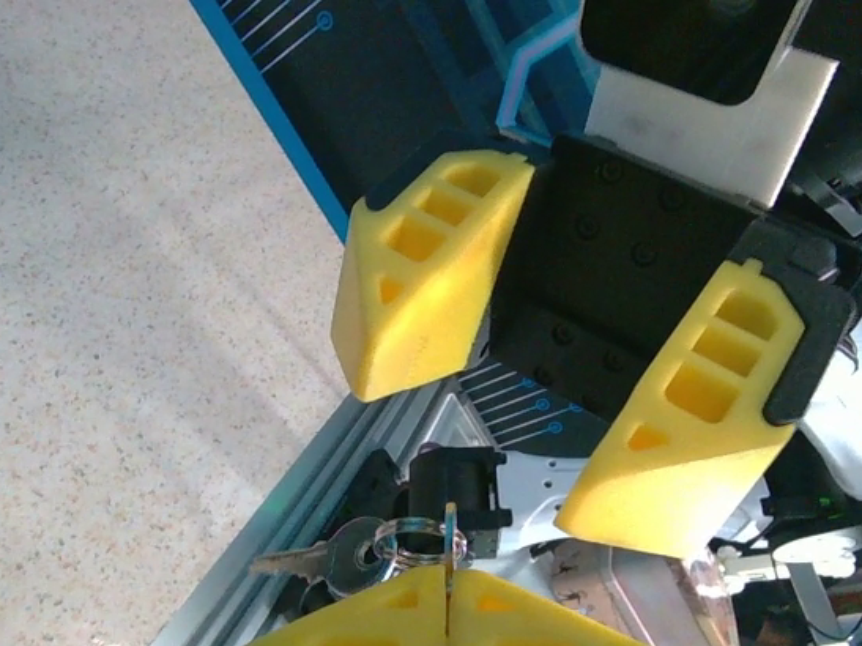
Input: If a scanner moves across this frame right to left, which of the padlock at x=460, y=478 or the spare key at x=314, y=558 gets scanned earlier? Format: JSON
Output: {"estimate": "the padlock"}
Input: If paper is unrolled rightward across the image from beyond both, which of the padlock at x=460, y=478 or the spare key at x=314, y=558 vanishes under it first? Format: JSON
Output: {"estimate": "the spare key"}
